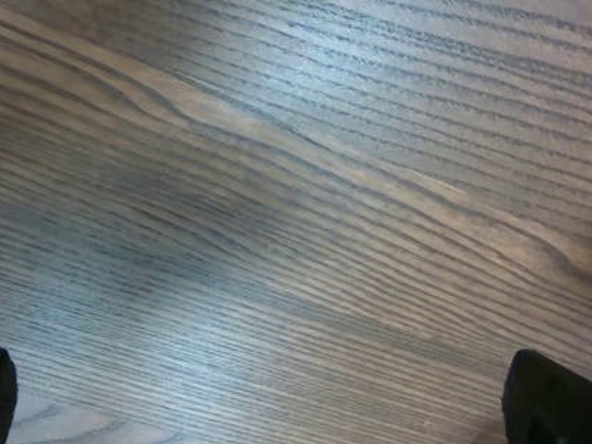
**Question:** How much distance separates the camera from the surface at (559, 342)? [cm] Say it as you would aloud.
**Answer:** Twenty-six centimetres

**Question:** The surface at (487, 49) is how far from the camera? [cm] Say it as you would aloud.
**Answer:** Twenty centimetres

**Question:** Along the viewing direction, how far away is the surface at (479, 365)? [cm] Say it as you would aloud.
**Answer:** Twenty-five centimetres

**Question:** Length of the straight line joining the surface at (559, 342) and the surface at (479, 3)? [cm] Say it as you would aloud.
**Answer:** Eighteen centimetres

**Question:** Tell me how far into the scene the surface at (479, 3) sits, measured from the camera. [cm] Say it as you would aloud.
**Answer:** Nineteen centimetres

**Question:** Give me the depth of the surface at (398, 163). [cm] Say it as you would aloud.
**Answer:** Twenty-one centimetres

